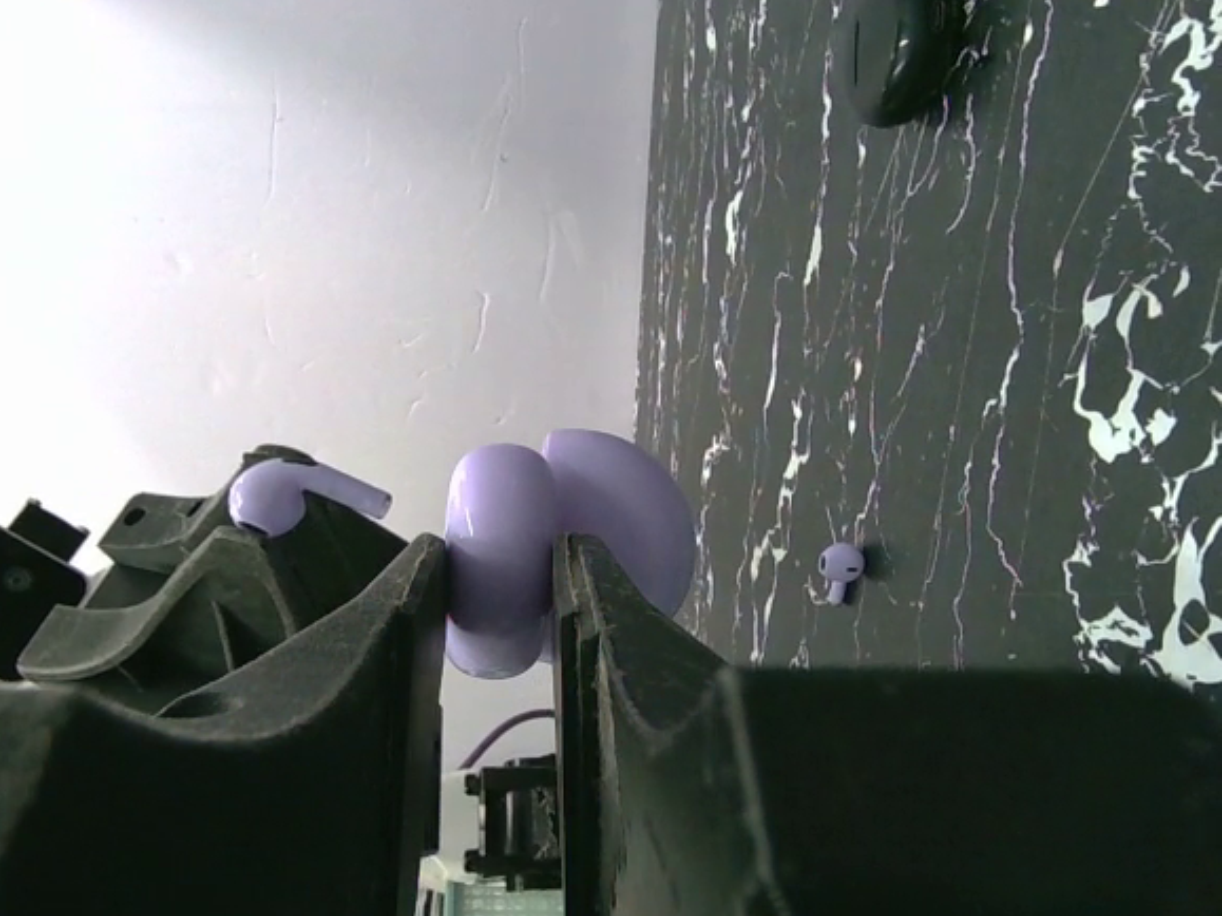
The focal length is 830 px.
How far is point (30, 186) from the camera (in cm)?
69.9
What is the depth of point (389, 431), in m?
0.787
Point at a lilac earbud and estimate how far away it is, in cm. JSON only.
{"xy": [266, 503], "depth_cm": 17.1}
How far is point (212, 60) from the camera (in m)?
0.685
